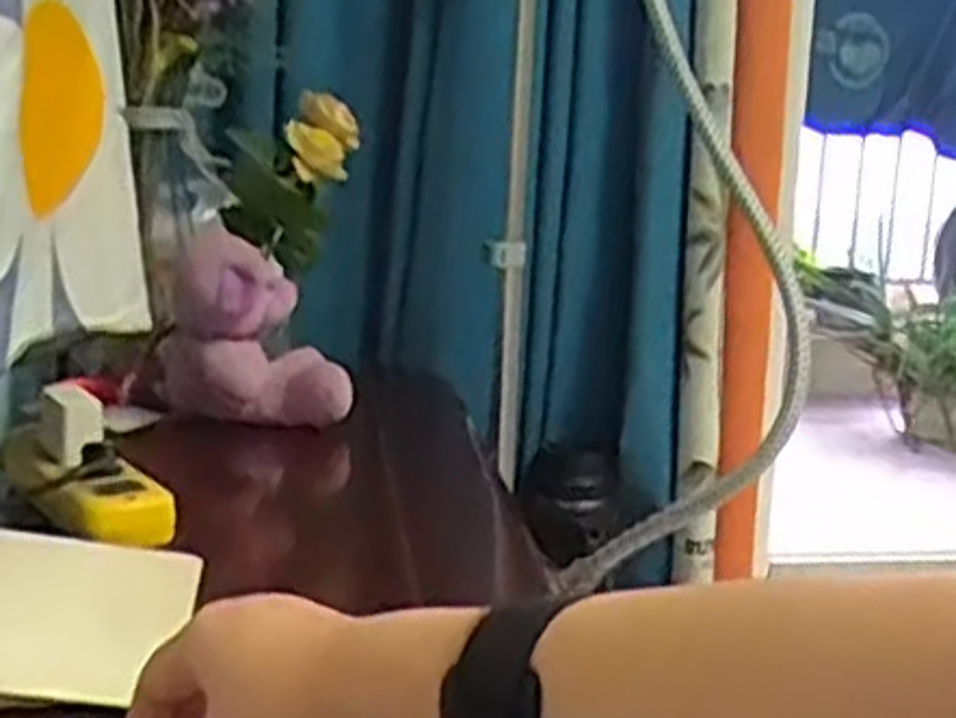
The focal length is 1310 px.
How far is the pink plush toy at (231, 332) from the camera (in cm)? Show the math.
Edges: (220, 223), (220, 420)
Physical span ~ 17.2 cm
Apparent span = 420 - 223 = 197 px
Distance = focal length * physical span / apparent span = 1310 * 17.2 / 197 = 114.4 cm
